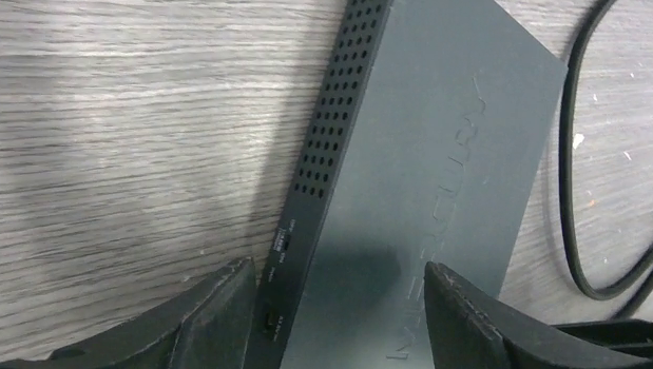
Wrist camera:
1. Tell me which of the point at 156,171 and the point at 405,229 sits nearer to the lens.
point at 156,171
2. please estimate depth for the point at 434,298
I need it in millimetres. Number only.
124
3. Identify whichever of the point at 554,104 and the point at 352,116 lies farther from the camera.
point at 554,104
4. Find which of the point at 636,285 and the point at 449,118 lies farther from the camera.
point at 636,285
5. Could you tell me how far apart the point at 636,285 and the point at 352,116 really are? I need it in millimetres. Number only.
311
6. What distance is there between the point at 156,171 and the point at 405,229? I need it in millimetres. Number only.
81
